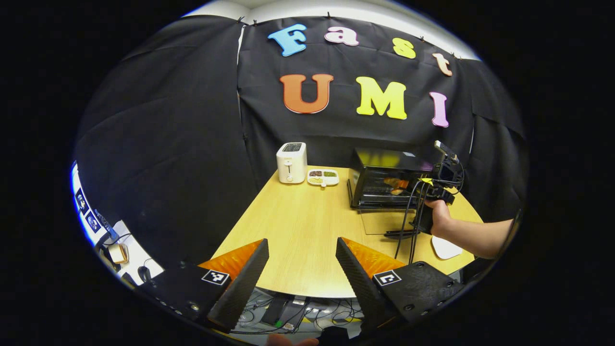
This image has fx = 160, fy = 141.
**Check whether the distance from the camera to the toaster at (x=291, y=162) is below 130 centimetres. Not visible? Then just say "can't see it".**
yes

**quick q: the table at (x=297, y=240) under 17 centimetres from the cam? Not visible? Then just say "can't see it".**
no

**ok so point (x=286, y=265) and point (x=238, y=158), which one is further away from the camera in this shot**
point (x=238, y=158)

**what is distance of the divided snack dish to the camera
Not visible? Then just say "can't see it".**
72.1 centimetres

